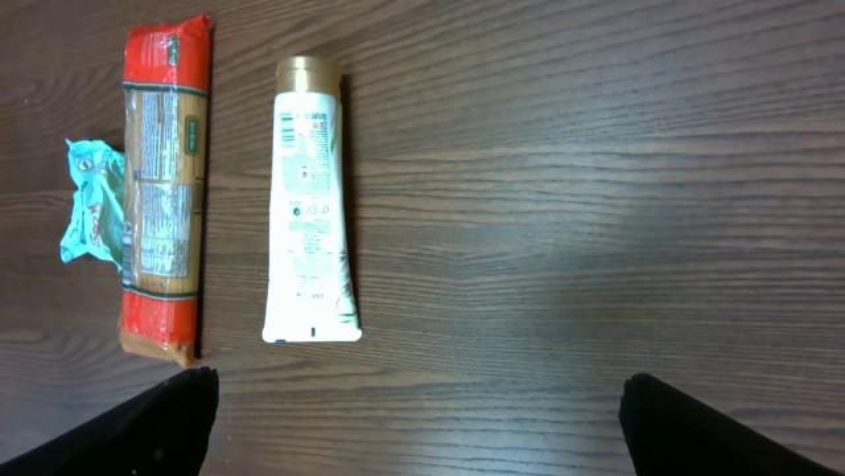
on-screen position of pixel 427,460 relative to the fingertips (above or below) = below
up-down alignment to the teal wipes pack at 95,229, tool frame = 91 millimeters down
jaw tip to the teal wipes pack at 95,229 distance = 439 millimeters
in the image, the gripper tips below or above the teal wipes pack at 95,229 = below
